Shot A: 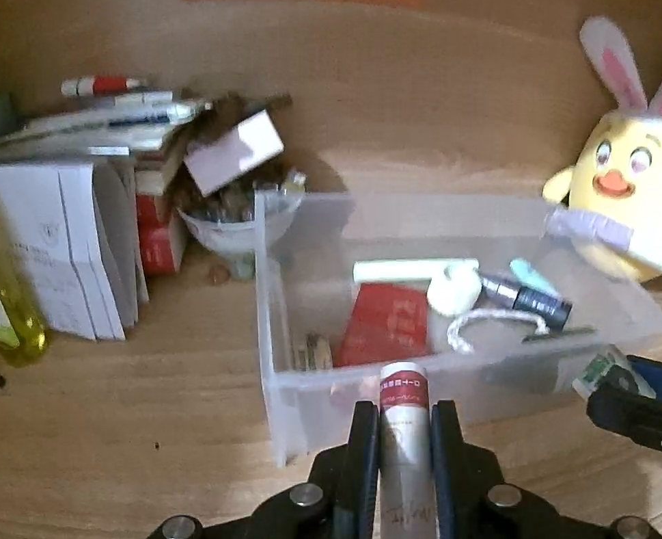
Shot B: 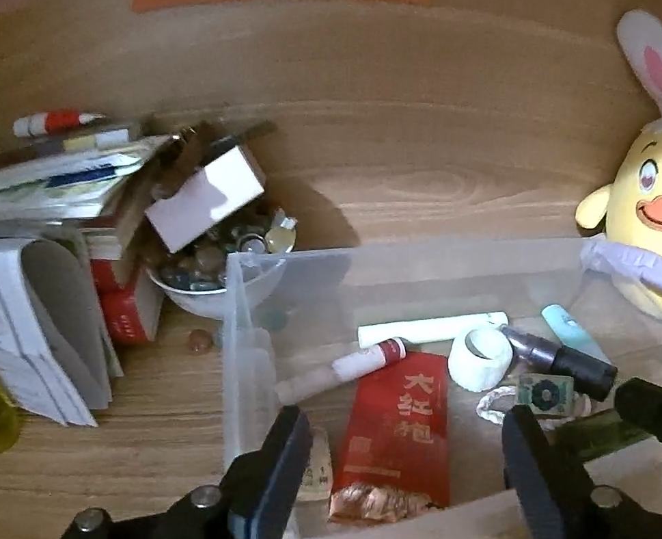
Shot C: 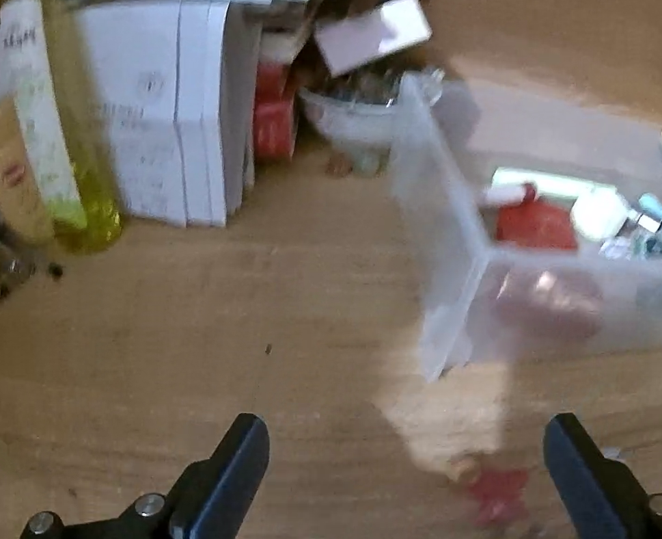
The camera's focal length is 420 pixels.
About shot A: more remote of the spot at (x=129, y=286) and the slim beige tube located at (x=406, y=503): spot at (x=129, y=286)
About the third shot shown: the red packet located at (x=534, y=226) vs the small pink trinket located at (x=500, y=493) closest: small pink trinket
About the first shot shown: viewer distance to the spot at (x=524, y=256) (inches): 14
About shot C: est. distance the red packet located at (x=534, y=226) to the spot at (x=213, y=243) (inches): 8
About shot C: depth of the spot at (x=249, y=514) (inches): 5
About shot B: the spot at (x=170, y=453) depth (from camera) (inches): 9
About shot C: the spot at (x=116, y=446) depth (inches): 6
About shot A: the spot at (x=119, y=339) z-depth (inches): 11
